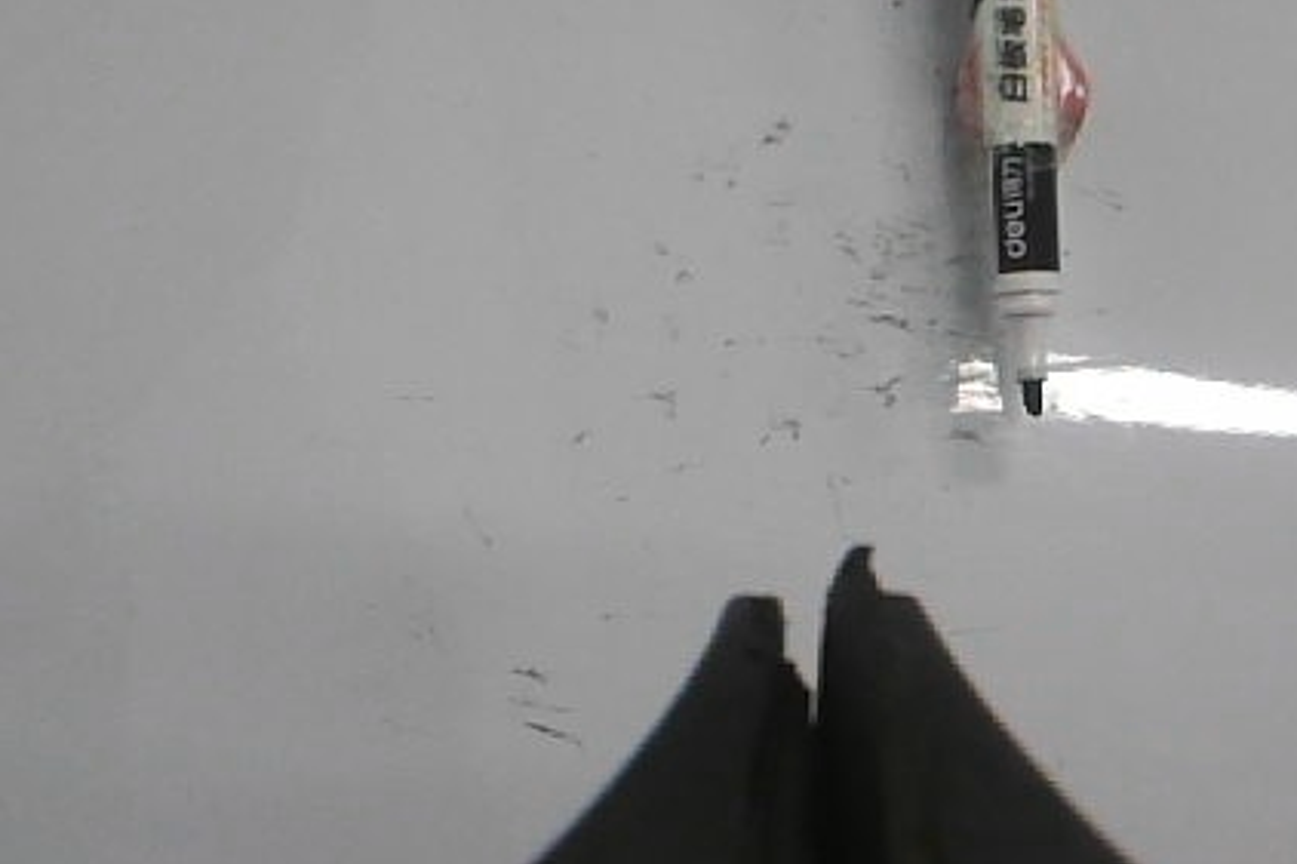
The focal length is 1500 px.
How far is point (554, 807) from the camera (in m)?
0.34
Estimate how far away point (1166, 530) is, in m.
0.34
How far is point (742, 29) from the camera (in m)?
0.35
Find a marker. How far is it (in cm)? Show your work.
Position in the image: (1021, 87)
Opposite edges: (960, 96), (1086, 94)
Apparent span = sqrt((1086 - 960)^2 + (96 - 94)^2) = 126 px
Actual span ≈ 2.8 cm
Distance from the camera = focal length * actual span / apparent span = 1500 * 2.8 / 126 = 33.3 cm
